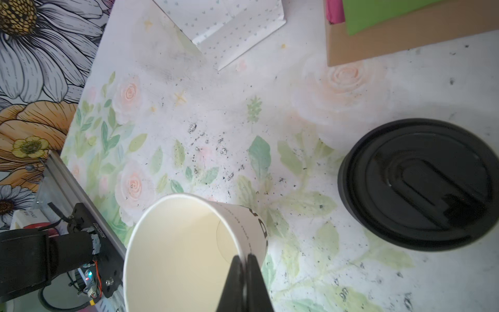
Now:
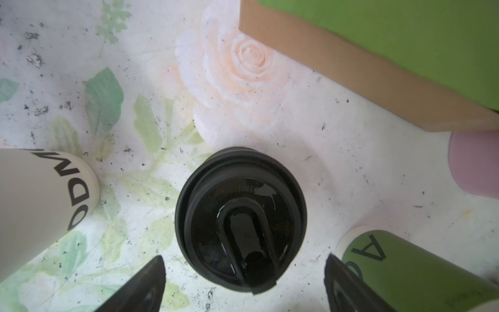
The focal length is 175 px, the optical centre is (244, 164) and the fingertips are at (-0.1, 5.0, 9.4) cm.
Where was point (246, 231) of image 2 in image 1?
[423, 179]
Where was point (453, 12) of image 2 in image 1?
out of view
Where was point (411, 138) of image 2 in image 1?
out of view
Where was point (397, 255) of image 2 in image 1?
out of view
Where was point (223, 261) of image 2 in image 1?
[421, 220]
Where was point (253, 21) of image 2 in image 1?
[338, 55]
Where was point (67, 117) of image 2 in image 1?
[243, 173]
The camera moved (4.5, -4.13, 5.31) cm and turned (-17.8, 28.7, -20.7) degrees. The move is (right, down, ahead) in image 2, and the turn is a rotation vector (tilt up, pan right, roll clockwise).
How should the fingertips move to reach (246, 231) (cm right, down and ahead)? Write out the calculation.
In image 1: (423, 179)
Lens distortion: small
Without the rotation = (423, 179) rotated by (17.8, -28.7, 20.7) degrees = (294, 160)
Shift in y = 160 - 231 = -71 px
Pixels from centre = 160 - 164 = -4 px
Depth = (focal length × move down - pixels from centre × move ahead) / shift = (175 × (-4.13) - (-4) × 5.31) / (-71) = (-722.75 - (-21.24)) / (-71) = -701.51 / (-71) = 9.9 cm
Right of the camera ≈ 0.1 cm
Down from the camera ≈ 3.5 cm
Offset = (right, down, depth) - fingertips = (0.1, 3.5, 9.9) - (-0.1, 5.0, 9.4) = (0.2, -1.5, 0.5) cm
If I closed now, would that point be between the fingertips? maybe
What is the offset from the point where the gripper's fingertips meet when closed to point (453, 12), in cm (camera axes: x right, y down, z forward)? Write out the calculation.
In image 1: out of view, so can't triangulate
Depth ≈ 10.1 cm
Right of the camera ≈ 12.0 cm
Down from the camera ≈ -8.3 cm
Offset = (right, down, depth) - fingertips = (12.0, -8.3, 10.1) - (-0.1, 5.0, 9.4) = (12.1, -13.3, 0.7) cm
If I closed now, would that point be between the fingertips? no
